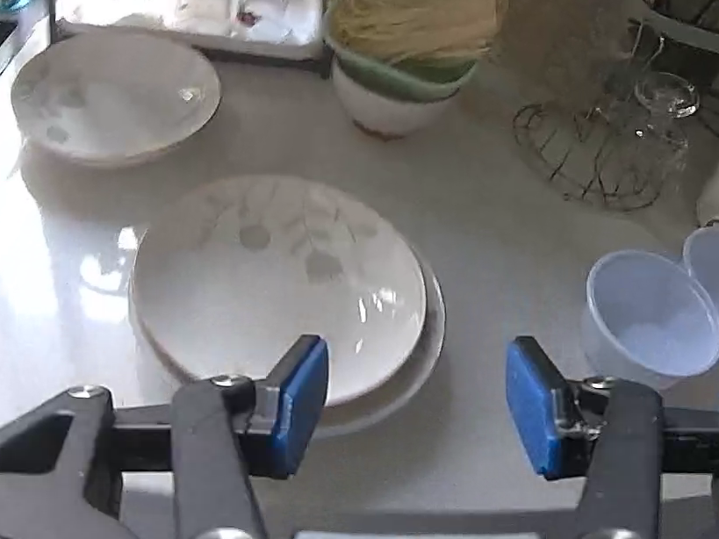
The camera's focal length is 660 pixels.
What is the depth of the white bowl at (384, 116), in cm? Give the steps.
True size: about 8.7 cm
Edges: (335, 91), (431, 121)
Apparent size = sqrt((431 - 335)^2 + (121 - 91)^2) = 101 px
Depth = focal length * true size / apparent size = 660 * 8.7 / 101 = 56.9 cm
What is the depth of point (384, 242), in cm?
45.9
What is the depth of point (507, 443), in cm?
40.5
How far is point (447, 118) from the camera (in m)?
0.66
